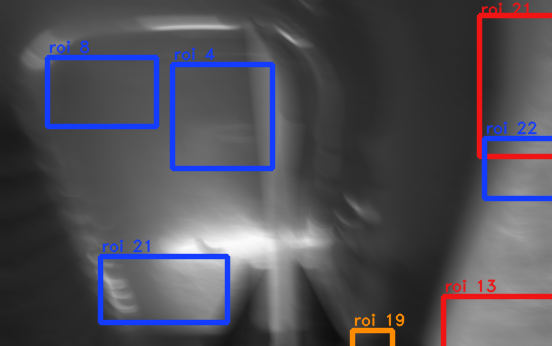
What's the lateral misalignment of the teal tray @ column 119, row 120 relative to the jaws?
7.3 cm left
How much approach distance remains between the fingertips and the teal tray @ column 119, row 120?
2.8 cm
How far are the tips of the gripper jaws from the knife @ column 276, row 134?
6.4 cm
